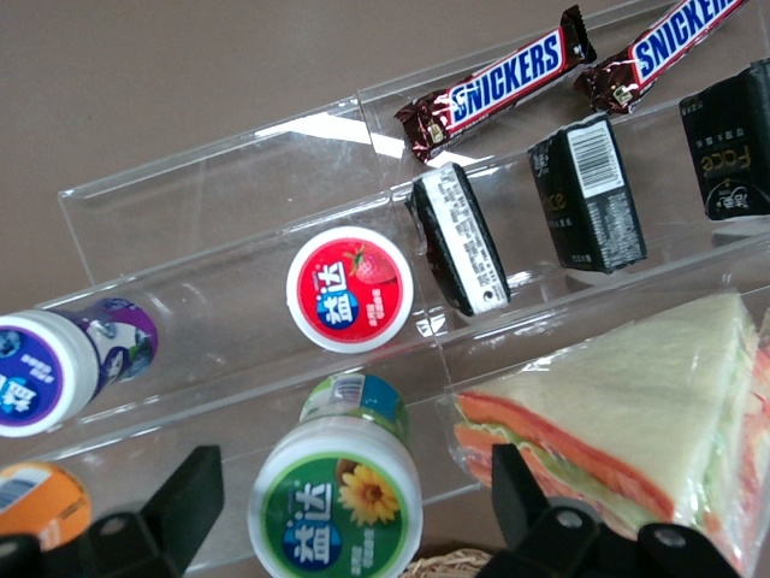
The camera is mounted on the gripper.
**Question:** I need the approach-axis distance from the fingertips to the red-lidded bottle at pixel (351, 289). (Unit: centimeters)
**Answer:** About 5.0 cm, forward only.

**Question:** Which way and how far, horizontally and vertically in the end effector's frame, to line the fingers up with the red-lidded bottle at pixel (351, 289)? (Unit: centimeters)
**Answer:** Move 0.7 cm left and 4.7 cm up.

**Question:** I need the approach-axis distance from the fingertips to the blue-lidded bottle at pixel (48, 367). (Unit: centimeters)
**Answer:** About 4.7 cm, forward only.

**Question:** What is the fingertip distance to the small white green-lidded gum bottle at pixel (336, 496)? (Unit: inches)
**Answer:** 0.7 in, roughly.

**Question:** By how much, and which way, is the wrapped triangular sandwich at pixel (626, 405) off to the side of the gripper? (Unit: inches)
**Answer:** I'd say 3.6 in right.

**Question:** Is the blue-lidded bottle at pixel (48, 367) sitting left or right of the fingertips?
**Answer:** Left, judging by the image.

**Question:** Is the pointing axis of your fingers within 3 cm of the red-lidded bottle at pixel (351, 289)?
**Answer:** No.

